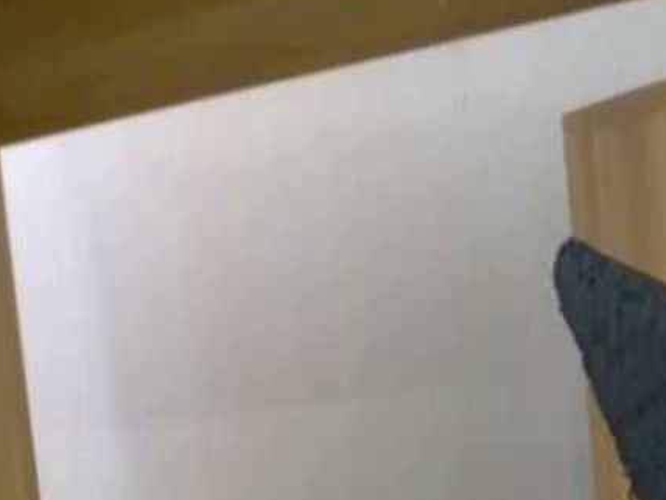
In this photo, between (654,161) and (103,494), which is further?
(103,494)

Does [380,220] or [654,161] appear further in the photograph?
[380,220]

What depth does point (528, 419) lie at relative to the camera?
1.097 m

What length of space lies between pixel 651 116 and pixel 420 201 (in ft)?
1.662

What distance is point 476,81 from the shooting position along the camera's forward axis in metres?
1.084

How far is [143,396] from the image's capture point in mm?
1125

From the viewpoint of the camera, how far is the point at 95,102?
837 millimetres

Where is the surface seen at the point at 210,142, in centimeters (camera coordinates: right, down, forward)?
(-18.1, -11.9, 110.1)

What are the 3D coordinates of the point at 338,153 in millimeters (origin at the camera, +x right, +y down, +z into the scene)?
(3, -102, 1094)

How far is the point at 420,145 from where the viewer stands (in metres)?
1.090

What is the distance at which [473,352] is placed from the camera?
1097 mm

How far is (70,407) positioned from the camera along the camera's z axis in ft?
3.714

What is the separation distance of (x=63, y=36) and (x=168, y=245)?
13.69 inches

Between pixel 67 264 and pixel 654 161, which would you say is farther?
pixel 67 264

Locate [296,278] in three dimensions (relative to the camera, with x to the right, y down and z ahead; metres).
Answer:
(-0.057, 0.030, 1.105)

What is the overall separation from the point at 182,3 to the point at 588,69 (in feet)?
1.843

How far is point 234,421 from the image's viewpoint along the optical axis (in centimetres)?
112.0

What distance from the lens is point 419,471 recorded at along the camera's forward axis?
3.633ft

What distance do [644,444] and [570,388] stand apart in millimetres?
1025

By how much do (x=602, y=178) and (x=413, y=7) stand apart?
218 mm

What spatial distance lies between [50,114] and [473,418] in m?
0.649
